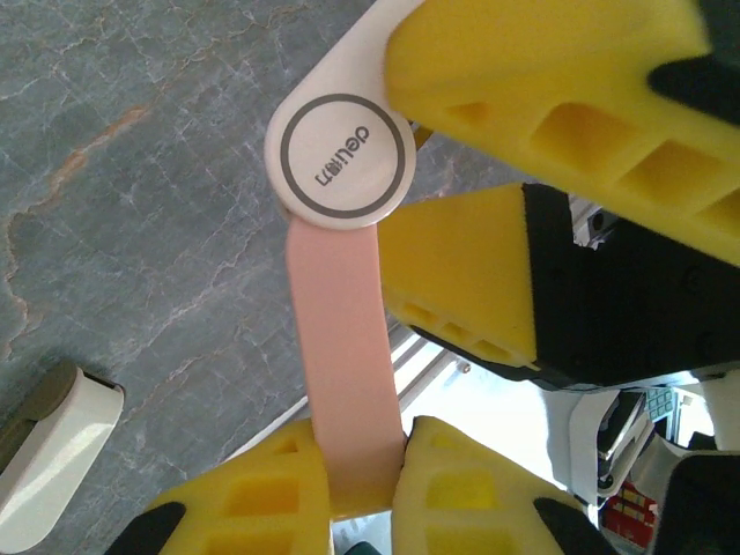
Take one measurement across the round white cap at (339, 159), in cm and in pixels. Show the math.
Actual size ≈ 3.3 cm
Edge pixels: (337, 229), (344, 36)
Size in the image = √((344 − 337)² + (229 − 36)²) = 193 px
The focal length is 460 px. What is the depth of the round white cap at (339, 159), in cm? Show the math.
Depth = focal length × actual size ÷ size in the image = 460 × 3.3 ÷ 193 = 7.9 cm
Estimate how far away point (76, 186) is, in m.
0.192
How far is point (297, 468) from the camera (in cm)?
7.2
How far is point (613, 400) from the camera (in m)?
0.631
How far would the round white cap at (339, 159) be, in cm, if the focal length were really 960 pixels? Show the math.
Depth = focal length × actual size ÷ size in the image = 960 × 3.3 ÷ 193 = 16.4 cm
